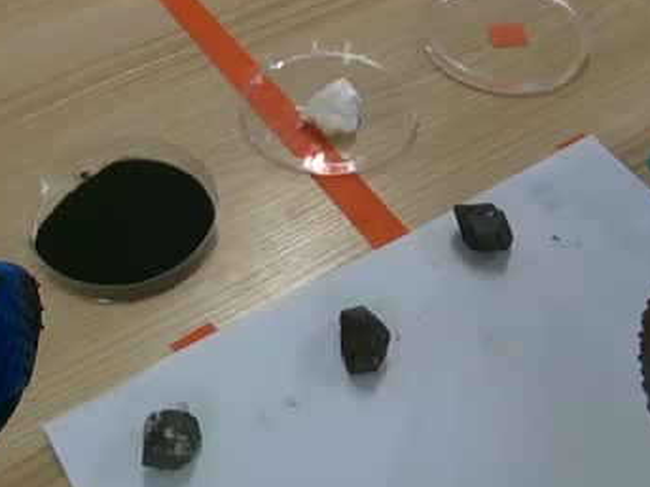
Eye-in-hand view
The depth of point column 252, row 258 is 336 millimeters.
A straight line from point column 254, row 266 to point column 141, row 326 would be 58 millimeters long.
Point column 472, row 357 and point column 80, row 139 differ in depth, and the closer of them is point column 472, row 357.
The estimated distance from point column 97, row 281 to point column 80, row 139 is 93 millimeters.
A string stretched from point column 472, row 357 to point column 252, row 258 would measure 104 millimeters.
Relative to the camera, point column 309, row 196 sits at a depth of 360 millimeters.
